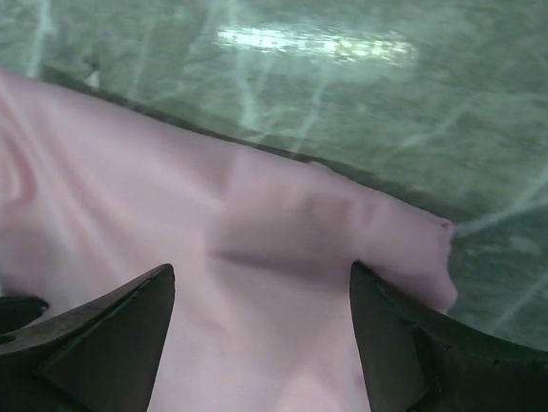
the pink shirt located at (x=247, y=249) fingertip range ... 1.4 cm.
